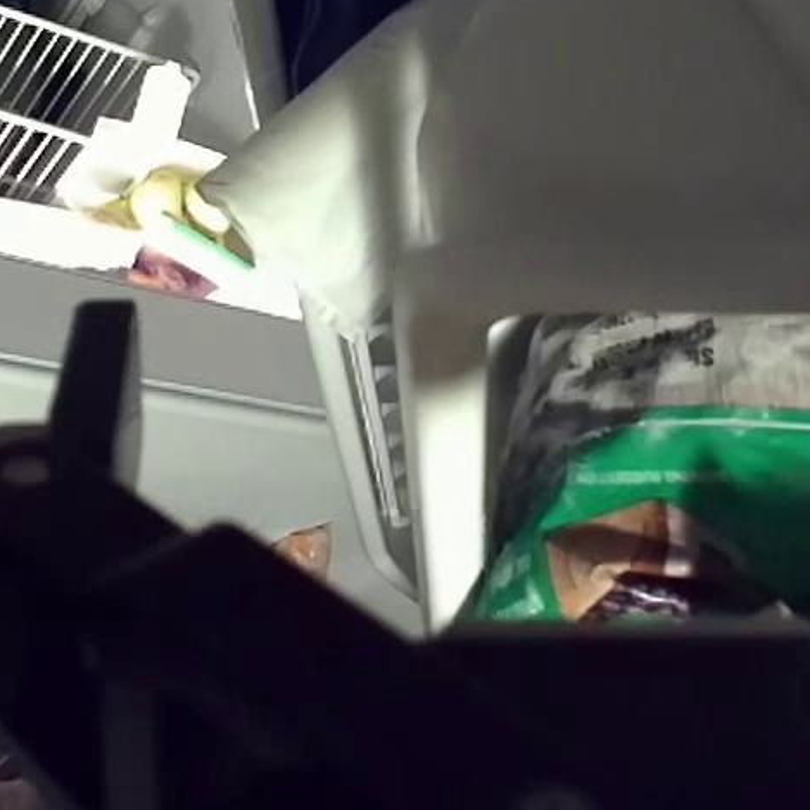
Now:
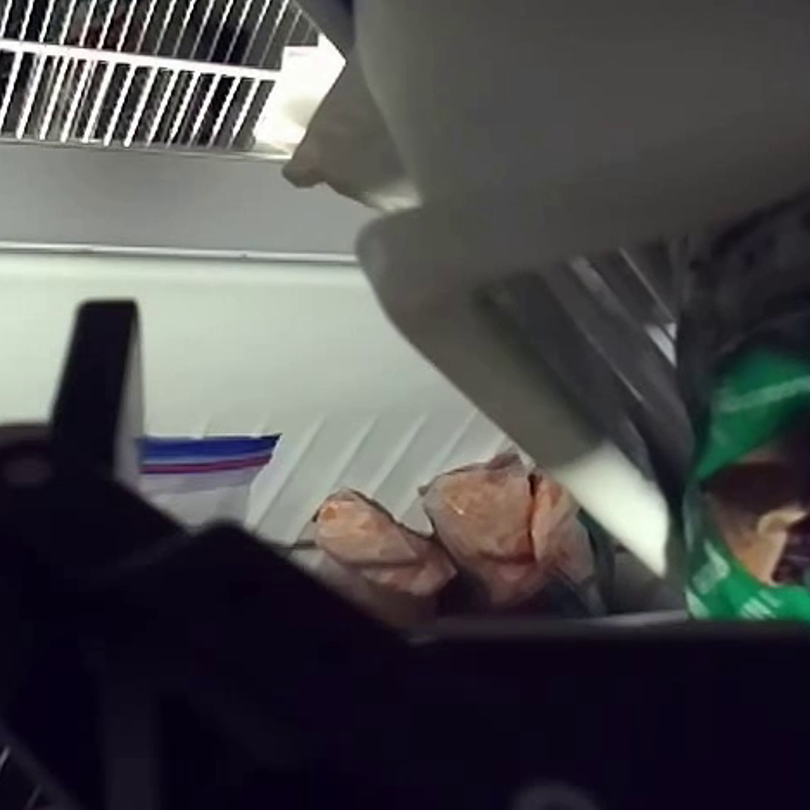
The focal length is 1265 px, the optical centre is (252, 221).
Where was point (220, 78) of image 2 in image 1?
[32, 134]
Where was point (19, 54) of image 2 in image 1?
out of view
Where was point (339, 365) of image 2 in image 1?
hidden
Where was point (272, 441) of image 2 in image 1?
out of view
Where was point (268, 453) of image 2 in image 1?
out of view
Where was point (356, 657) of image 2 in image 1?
on the gripper
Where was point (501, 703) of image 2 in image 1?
on the gripper
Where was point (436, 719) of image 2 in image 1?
on the gripper
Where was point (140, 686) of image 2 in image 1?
on the gripper
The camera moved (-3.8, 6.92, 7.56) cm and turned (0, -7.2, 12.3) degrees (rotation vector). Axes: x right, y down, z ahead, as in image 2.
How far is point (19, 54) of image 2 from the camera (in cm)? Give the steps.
Match in image 1: out of view, so can't triangulate
Estimated depth ~ 96.0 cm
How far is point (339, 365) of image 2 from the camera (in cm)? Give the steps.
Match in image 1: hidden, so can't triangulate
Estimated depth ~ 62.7 cm
